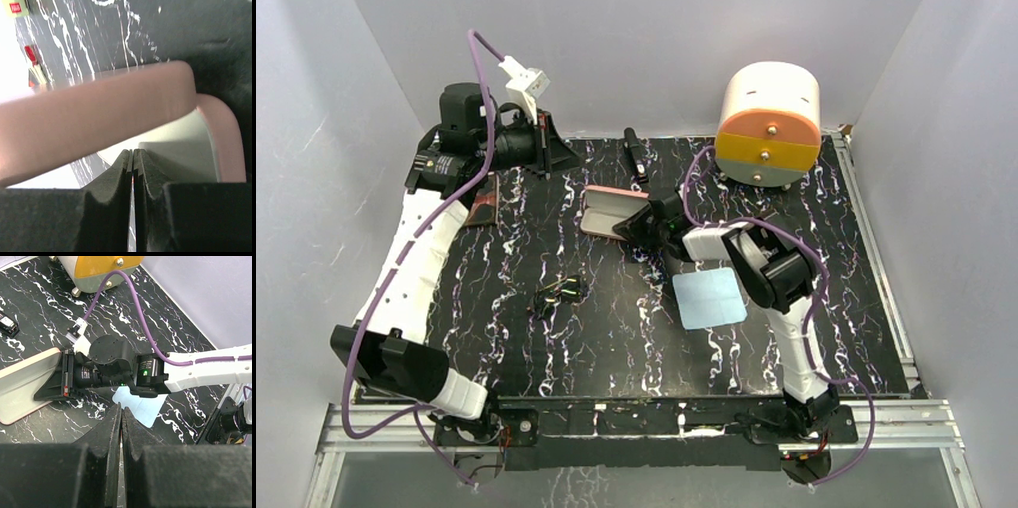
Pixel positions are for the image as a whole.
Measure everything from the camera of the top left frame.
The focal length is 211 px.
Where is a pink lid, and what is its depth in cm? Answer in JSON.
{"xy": [74, 120], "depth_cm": 6.4}
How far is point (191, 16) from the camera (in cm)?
7.8
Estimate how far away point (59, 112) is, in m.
0.06
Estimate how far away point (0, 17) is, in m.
0.48
